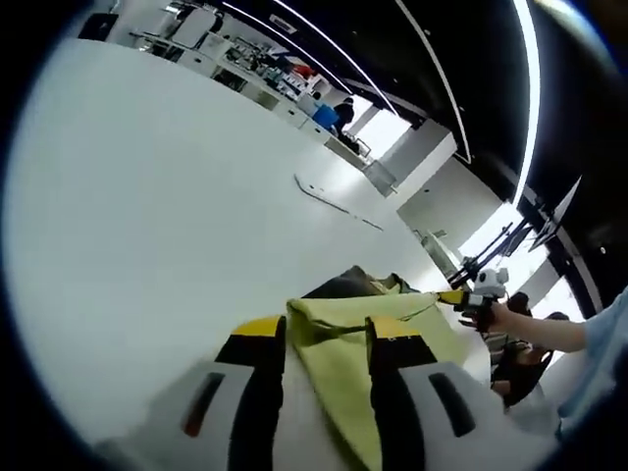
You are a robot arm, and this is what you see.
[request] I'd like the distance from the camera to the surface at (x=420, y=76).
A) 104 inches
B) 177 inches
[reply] A
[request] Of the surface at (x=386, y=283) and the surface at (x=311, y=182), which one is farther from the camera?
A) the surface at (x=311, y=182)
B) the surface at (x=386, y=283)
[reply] A
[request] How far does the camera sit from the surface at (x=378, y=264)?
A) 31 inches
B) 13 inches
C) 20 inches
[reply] B
